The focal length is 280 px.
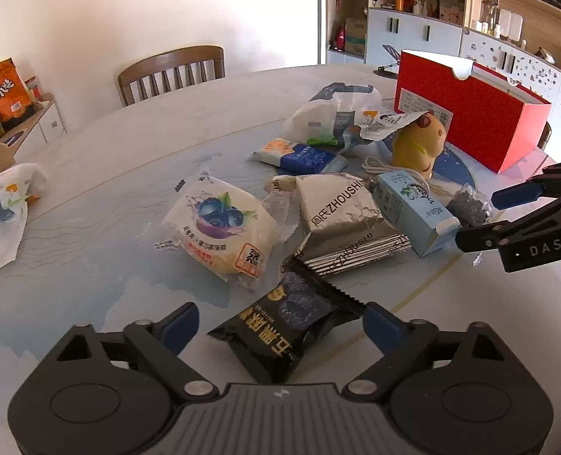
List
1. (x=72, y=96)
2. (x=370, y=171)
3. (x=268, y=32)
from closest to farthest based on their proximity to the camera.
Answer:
1. (x=370, y=171)
2. (x=72, y=96)
3. (x=268, y=32)

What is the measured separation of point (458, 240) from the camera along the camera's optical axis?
18.4 cm

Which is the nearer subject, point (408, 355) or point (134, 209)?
point (408, 355)

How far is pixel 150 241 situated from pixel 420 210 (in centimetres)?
21.9

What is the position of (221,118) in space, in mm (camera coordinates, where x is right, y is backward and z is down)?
(-88, -396, -166)

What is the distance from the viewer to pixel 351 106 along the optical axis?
29.5cm

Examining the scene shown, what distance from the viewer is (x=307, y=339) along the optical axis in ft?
0.425

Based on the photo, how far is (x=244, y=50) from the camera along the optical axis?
1.125m

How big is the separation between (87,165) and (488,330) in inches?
18.14

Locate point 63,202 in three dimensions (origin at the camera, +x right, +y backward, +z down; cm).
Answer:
(-27.3, -27.3, -3.5)

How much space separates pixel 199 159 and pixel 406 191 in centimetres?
22.5

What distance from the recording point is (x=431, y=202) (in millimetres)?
197

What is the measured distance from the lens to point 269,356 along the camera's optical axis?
124 mm

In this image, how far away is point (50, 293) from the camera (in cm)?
18.0

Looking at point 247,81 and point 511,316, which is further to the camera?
point 247,81

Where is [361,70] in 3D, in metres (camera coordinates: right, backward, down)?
(0.211, -0.633, -0.416)

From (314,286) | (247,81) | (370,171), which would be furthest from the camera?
(247,81)

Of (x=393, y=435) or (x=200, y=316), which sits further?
(x=200, y=316)

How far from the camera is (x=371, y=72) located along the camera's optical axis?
0.624 m

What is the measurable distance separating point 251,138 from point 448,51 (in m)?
2.227

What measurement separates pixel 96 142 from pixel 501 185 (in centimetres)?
61.5

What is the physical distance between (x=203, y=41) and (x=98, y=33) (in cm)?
47.5

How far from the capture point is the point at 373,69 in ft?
2.136
